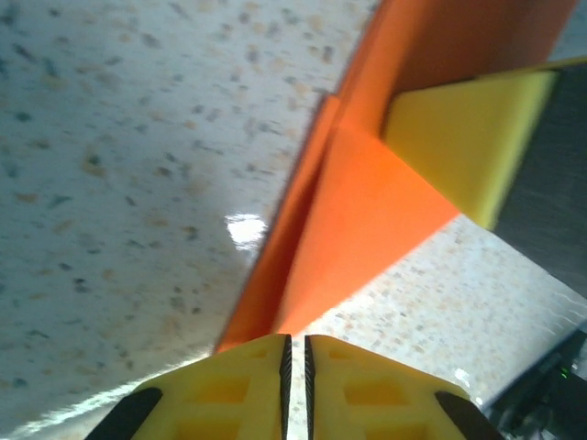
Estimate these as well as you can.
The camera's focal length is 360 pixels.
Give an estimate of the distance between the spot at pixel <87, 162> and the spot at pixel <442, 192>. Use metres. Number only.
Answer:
0.079
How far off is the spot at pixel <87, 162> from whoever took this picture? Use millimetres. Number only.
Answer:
64
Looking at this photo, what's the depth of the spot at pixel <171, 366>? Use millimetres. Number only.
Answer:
92
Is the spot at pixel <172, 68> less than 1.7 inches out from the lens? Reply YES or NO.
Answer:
NO
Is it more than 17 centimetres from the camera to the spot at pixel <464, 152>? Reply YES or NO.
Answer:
NO
